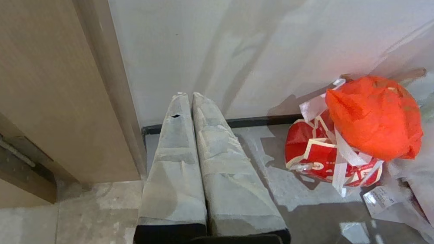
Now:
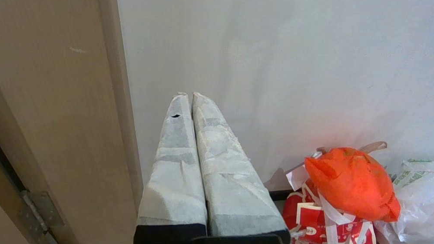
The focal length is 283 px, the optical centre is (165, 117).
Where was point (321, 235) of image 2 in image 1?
[328, 170]
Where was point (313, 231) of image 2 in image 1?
[320, 166]
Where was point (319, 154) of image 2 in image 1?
[341, 81]
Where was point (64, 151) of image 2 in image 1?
[31, 101]
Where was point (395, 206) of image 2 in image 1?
[417, 144]
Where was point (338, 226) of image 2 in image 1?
[349, 164]
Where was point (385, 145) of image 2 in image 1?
[423, 73]
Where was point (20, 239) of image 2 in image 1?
[4, 183]
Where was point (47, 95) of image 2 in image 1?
out of view
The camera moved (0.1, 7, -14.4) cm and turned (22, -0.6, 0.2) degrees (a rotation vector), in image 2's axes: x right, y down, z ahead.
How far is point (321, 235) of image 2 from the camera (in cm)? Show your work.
Match in image 1: (328, 170)
Lens distortion: small
Without the rotation = (328, 170) rotated by (-22, 0.6, -0.2) degrees = (360, 298)
Shift in y = 298 - 235 = 63 px
Pixels from centre = 298 - 117 = 181 px
Depth = (focal length * move down - pixels from centre * move ahead) / shift = (283 * 7 - 181 * (-14.4)) / 63 = (1981 - (-2606.4)) / 63 = 4587.4 / 63 = 72.8 cm
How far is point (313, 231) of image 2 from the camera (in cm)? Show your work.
Match in image 1: (320, 166)
Lens distortion: small
Without the rotation = (320, 166) rotated by (-22, 0.6, -0.2) degrees = (350, 293)
Shift in y = 293 - 231 = 62 px
Pixels from centre = 293 - 117 = 176 px
Depth = (focal length * move down - pixels from centre * move ahead) / shift = (283 * 7 - 176 * (-14.4)) / 62 = (1981 - (-2534.4)) / 62 = 4515.4 / 62 = 72.8 cm
